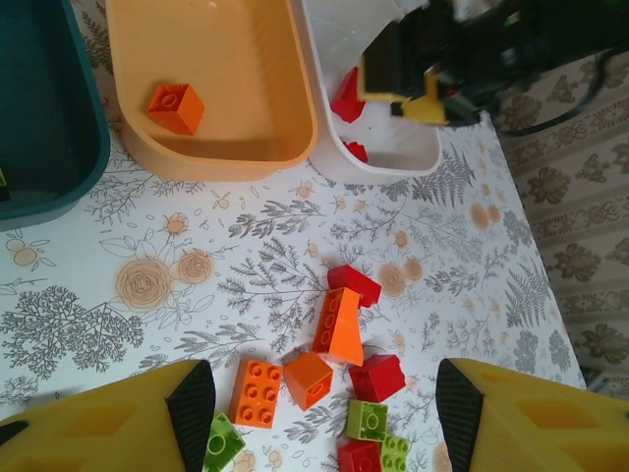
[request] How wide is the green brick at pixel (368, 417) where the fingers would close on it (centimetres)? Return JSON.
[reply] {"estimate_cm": 3.7}
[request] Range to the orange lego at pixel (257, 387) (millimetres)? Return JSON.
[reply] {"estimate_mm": 297}
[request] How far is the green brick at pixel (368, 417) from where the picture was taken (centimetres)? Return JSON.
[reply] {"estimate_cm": 34.7}
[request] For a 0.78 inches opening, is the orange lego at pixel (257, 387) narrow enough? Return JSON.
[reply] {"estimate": false}
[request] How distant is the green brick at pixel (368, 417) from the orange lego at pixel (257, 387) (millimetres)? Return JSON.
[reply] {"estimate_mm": 116}
